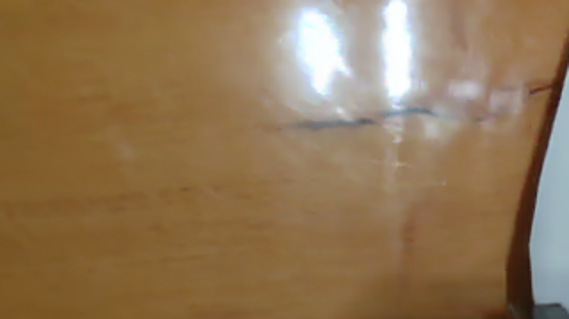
### What depth would a depth sensor at the camera report for the table at [175, 120]? Use a full sentence.
The table at [175, 120] is at a depth of 27.0 cm.

### Work out how far the surface at [557, 186] is from the camera's viewpoint. Use a full sentence.
The distance from the camera to the surface at [557, 186] comes out to 25.5 cm.

### what is distance of the surface at [282, 125] to the camera
Use a full sentence.
The surface at [282, 125] sits 26.6 cm from the camera.

